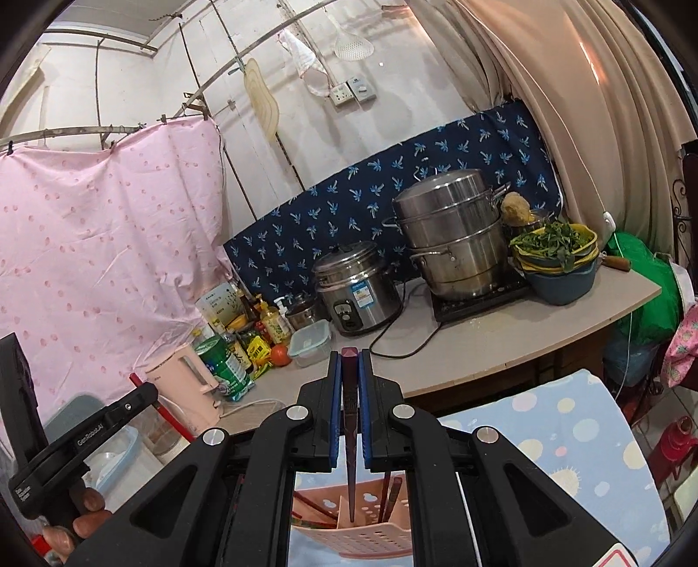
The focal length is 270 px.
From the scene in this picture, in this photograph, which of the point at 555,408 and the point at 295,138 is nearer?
the point at 555,408

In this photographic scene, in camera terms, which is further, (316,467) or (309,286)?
(309,286)

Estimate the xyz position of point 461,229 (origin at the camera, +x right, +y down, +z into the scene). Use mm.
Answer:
(266, -155, 603)

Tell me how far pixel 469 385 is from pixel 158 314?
99.3 cm

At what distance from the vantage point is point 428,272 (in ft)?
2.37

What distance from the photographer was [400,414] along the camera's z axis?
0.246ft

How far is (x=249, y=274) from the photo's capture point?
1.23 m

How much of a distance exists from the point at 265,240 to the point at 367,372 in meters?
1.14

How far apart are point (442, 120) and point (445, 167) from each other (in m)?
0.25

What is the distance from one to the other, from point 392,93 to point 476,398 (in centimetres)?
115.0

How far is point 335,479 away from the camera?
1.416 ft

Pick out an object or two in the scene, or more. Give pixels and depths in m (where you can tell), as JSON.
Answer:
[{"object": "dark brown chopstick", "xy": [350, 362], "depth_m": 0.114}, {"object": "blue dotted tablecloth", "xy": [567, 436]}]

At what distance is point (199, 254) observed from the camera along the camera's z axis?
102.4 centimetres

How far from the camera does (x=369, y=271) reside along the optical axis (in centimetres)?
82.5

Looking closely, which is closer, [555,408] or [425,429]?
[425,429]

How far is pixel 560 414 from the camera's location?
0.32 m

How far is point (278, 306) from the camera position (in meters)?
1.15

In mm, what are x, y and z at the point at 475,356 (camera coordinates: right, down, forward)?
(274, 139, 542)
